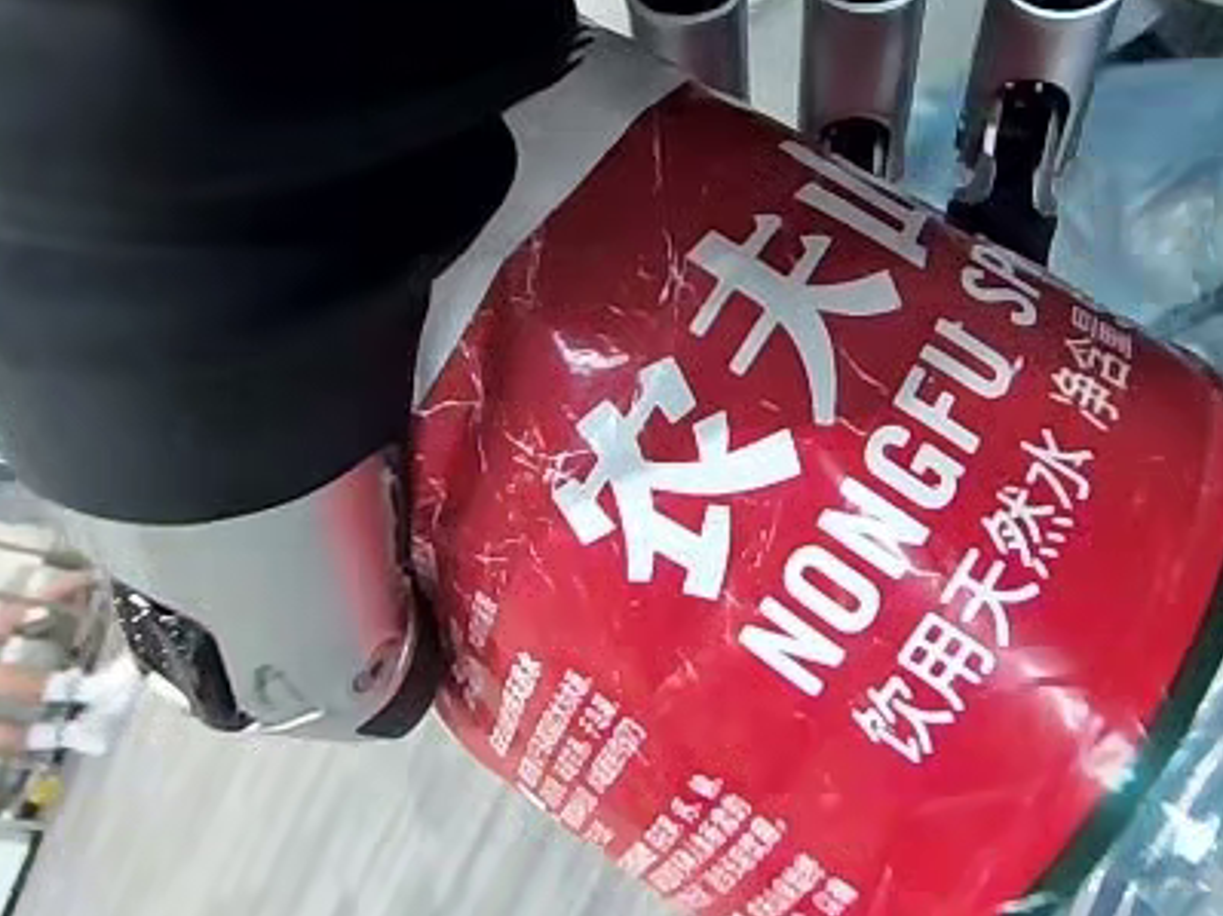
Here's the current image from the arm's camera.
How wide is the red label from the gripper's point of view? Tell me briefly.

Best guess: 65 millimetres.

